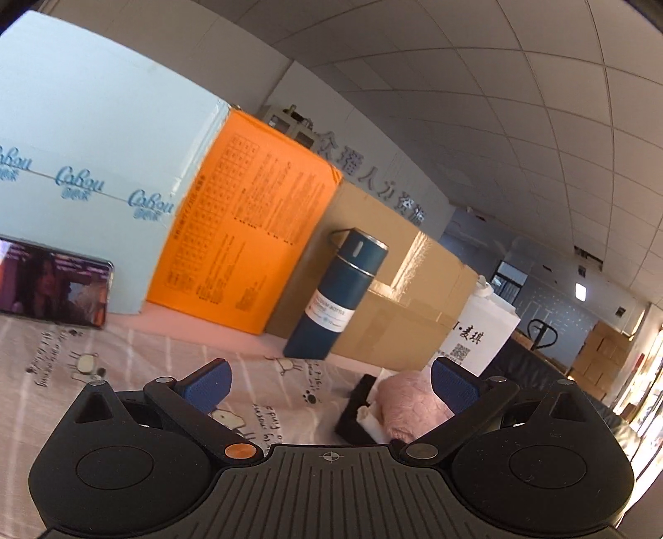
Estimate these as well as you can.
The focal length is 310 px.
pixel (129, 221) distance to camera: 273 millimeters
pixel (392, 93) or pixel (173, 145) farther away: pixel (392, 93)
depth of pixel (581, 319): 4023 millimeters
